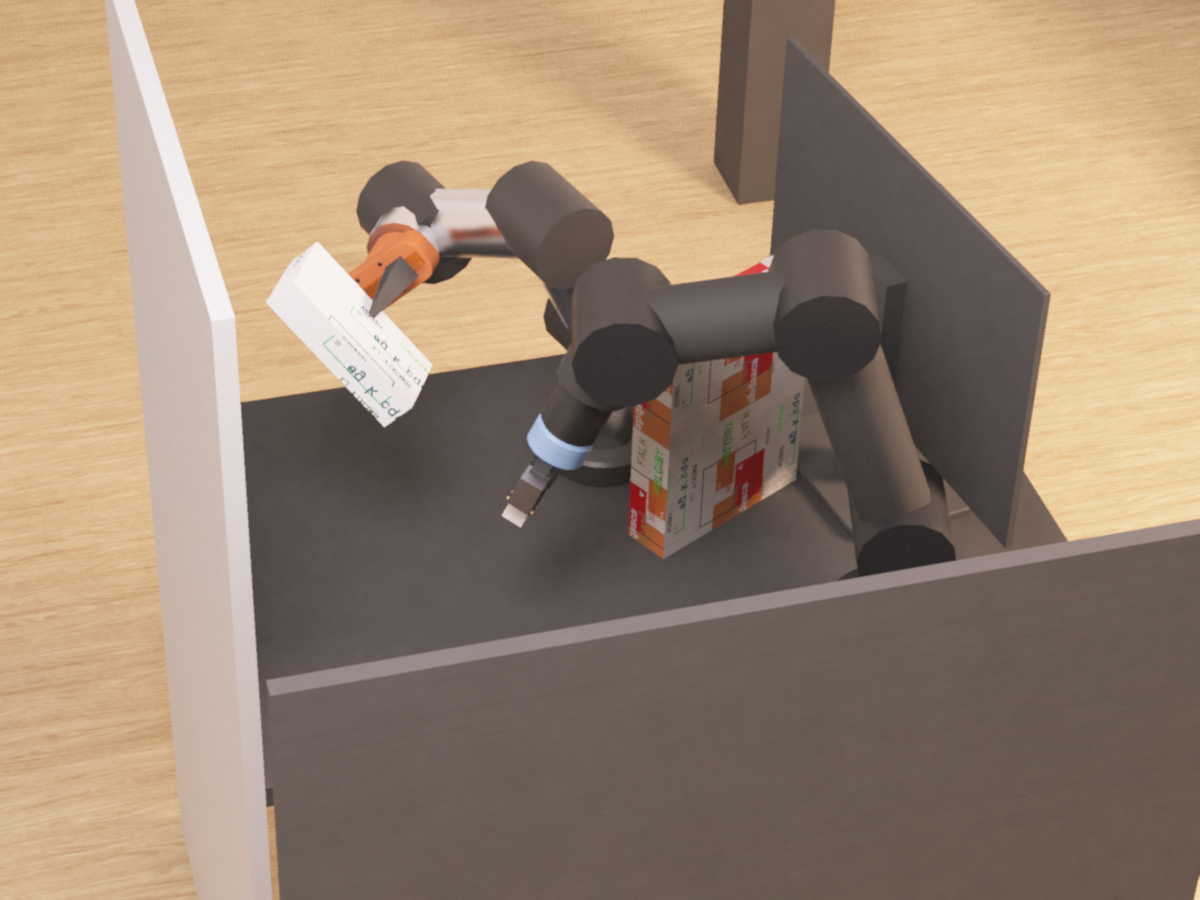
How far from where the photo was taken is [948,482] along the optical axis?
3.05m

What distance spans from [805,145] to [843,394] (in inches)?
19.15

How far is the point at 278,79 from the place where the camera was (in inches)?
201.28

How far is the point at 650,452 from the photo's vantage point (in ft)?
9.90

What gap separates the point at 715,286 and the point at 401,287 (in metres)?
0.37

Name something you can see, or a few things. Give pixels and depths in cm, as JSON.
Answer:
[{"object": "box", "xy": [350, 334], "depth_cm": 285.3}]

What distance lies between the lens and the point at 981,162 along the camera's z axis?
496.4 cm

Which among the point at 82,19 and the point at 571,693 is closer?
the point at 571,693

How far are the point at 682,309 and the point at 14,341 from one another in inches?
79.20

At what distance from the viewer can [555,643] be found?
8.175 ft

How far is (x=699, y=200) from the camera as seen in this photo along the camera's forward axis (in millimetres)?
4846

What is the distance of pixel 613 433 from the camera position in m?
3.16

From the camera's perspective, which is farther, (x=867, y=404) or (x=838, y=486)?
(x=838, y=486)

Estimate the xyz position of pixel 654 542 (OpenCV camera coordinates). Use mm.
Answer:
(59, 100, 3083)

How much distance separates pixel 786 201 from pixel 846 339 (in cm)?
56.6

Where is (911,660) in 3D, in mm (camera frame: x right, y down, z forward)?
(287, 194, 2629)

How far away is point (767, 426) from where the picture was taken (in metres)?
3.10

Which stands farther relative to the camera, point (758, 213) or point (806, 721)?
point (758, 213)
